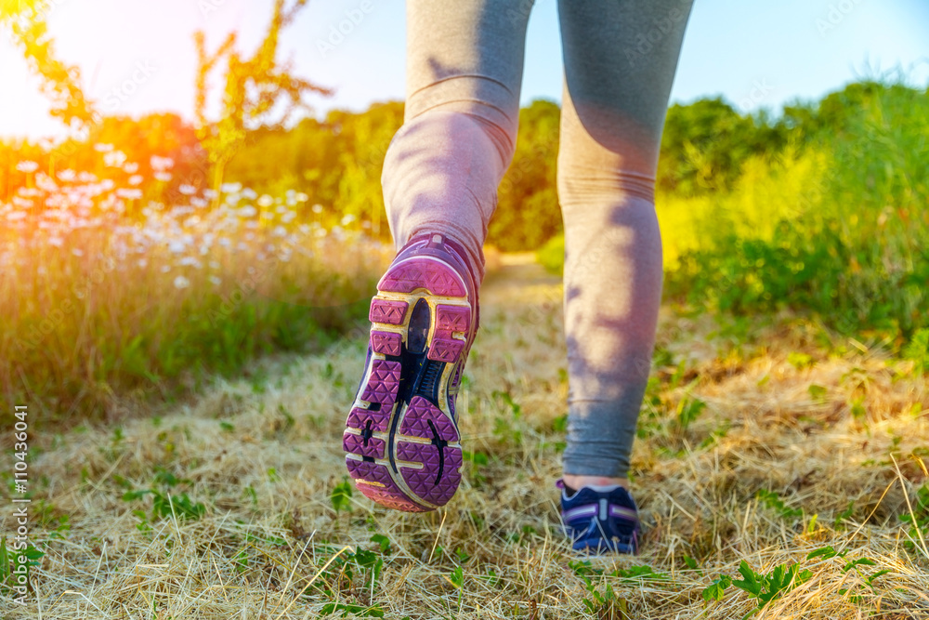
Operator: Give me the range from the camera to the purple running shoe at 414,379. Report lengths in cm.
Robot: 68.7 cm
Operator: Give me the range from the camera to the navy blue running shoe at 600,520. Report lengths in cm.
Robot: 82.6 cm
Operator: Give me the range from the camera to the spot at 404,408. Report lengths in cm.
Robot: 68.1 cm
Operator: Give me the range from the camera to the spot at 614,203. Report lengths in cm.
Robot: 89.4 cm
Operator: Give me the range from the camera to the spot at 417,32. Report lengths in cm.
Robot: 77.9 cm
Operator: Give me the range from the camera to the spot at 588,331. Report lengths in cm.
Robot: 87.8 cm
